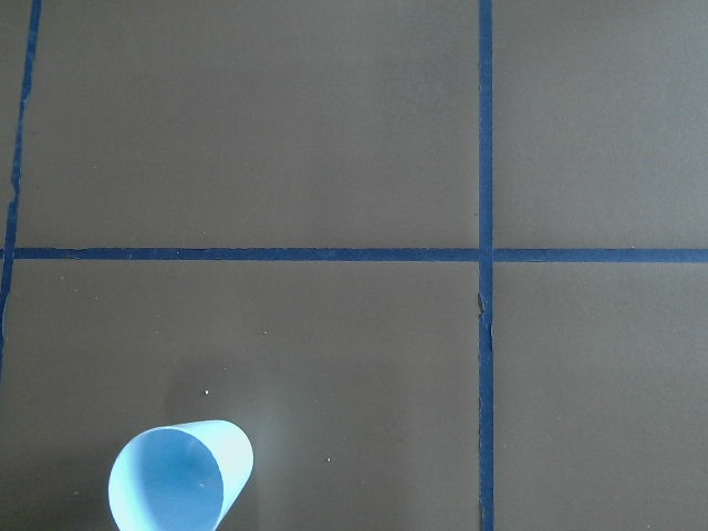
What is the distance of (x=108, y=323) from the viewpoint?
1.380 feet

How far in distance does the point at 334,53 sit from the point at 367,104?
53mm

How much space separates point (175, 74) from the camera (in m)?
0.44

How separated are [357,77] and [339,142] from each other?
5.6cm

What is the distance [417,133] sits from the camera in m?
0.41

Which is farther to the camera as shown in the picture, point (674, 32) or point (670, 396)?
point (674, 32)

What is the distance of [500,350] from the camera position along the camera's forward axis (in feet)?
1.25

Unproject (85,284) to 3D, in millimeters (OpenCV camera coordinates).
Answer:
(-225, 18, 427)

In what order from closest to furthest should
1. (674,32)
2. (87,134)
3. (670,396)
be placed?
(670,396)
(674,32)
(87,134)

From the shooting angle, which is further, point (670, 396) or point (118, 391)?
point (118, 391)

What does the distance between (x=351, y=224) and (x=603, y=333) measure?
20.4cm

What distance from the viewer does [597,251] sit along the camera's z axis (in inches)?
14.90

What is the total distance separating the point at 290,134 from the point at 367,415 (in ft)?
0.76

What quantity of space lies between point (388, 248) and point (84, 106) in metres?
0.29

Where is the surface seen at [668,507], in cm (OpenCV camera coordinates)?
(21.8, 16.9, 35.4)

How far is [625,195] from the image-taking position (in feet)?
1.25

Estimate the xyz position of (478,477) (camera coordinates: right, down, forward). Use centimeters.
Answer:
(8.9, 15.5, 37.1)

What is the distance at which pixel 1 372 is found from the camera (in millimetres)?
428

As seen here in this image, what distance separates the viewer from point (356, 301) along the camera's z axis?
39.7cm

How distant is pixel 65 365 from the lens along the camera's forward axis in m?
0.42

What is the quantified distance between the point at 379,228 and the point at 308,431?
16.6cm

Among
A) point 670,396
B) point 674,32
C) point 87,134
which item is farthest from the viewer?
point 87,134
